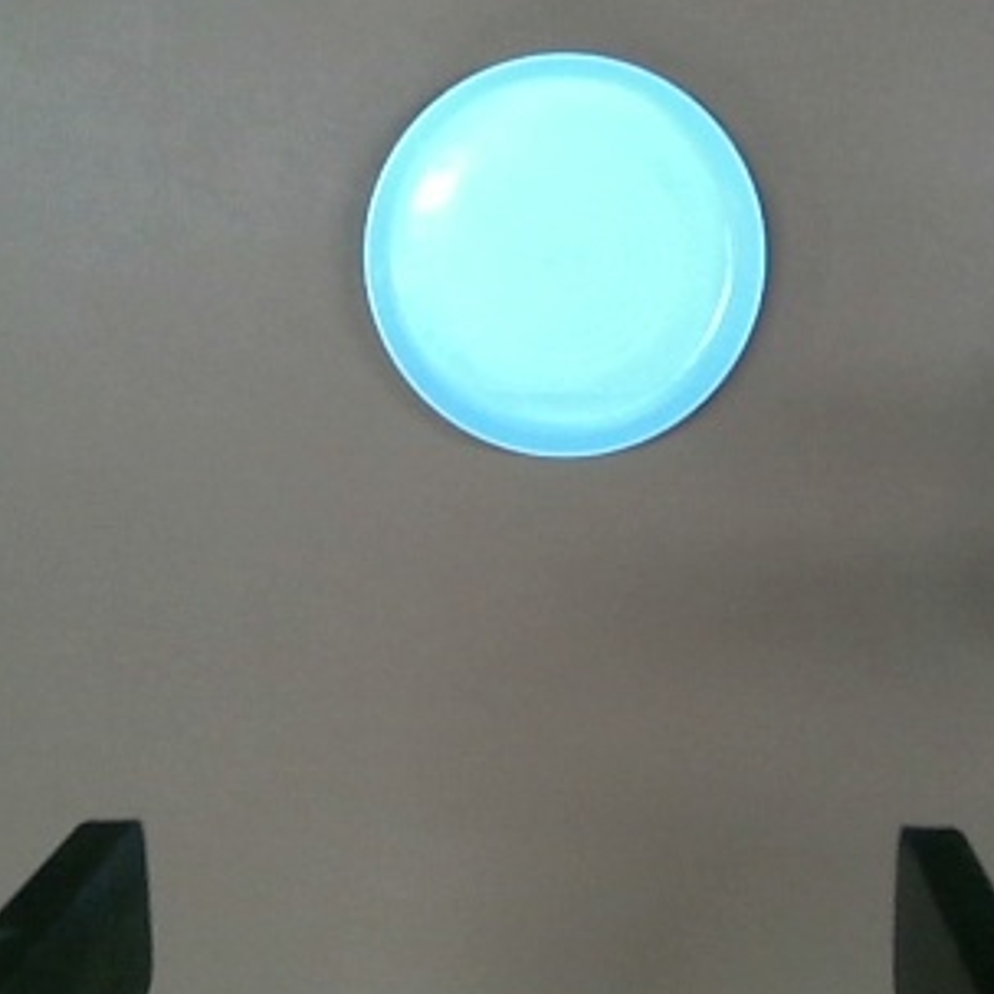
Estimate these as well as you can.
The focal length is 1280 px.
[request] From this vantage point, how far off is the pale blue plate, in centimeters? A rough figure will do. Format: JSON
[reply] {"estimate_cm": 60}
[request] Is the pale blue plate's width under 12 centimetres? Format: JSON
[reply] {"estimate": false}
